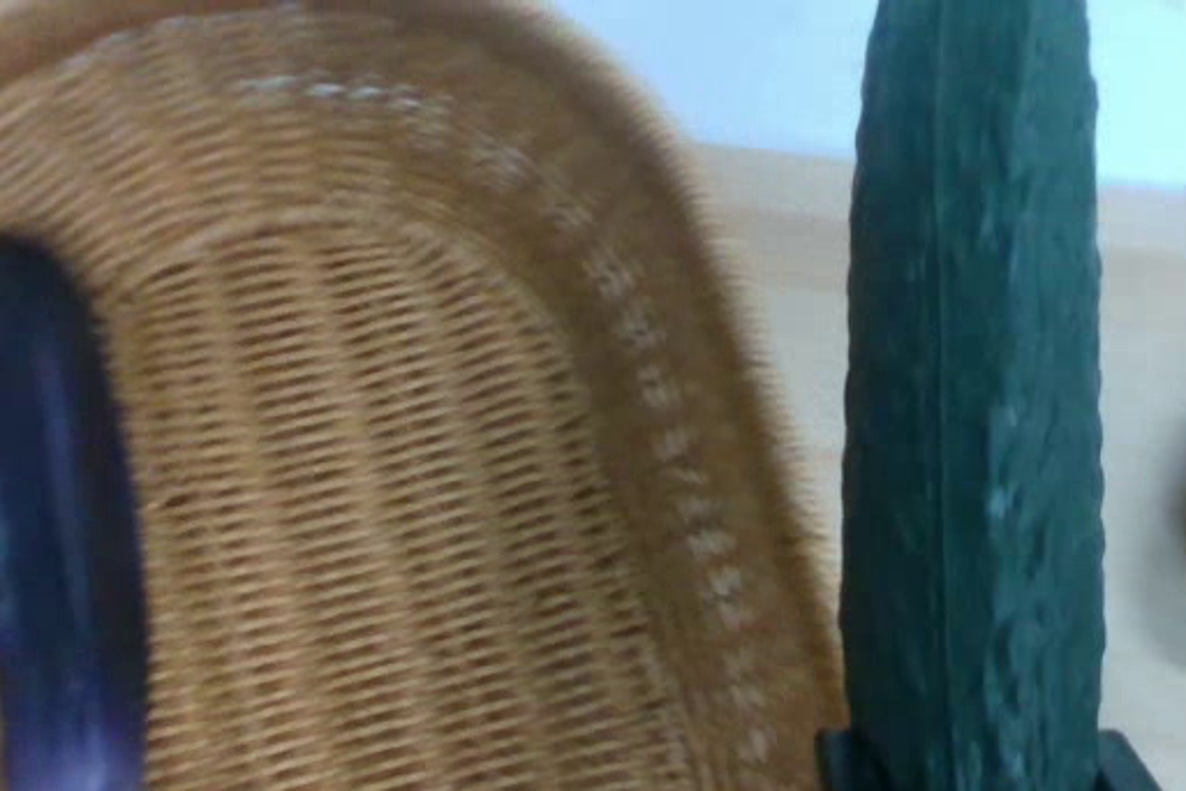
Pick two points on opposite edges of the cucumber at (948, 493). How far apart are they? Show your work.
True size ≈ 3.0 cm
Edge pixels: (842, 493), (1101, 493)
Apparent size = 1101 − 842 = 259 px
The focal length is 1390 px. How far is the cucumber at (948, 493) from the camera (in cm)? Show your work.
Distance from the camera = focal length × true size / apparent size = 1390 × 3.0 / 259 = 16.1 cm
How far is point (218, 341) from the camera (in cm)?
40.4
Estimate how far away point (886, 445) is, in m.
0.161
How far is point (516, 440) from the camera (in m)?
0.398
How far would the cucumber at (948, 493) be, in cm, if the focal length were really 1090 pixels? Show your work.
Distance from the camera = focal length × true size / apparent size = 1090 × 3.0 / 259 = 12.6 cm
